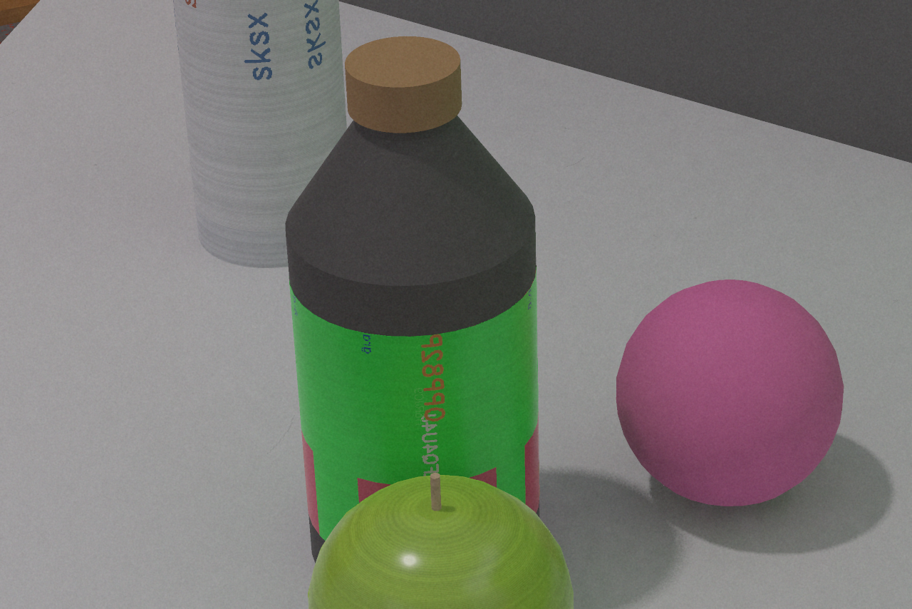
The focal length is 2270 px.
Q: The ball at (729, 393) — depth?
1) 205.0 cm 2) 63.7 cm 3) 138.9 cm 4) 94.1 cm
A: 2) 63.7 cm
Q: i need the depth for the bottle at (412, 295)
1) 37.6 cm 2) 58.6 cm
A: 2) 58.6 cm
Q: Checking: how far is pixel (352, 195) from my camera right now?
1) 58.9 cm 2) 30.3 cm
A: 1) 58.9 cm
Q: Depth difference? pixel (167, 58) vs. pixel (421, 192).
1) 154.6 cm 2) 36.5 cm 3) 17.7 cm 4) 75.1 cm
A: 2) 36.5 cm
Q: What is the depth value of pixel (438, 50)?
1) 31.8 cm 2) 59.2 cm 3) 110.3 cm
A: 2) 59.2 cm
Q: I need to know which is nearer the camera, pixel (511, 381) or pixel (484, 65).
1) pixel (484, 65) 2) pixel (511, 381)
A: 2) pixel (511, 381)
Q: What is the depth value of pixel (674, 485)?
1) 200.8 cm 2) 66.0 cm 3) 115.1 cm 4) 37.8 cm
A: 2) 66.0 cm
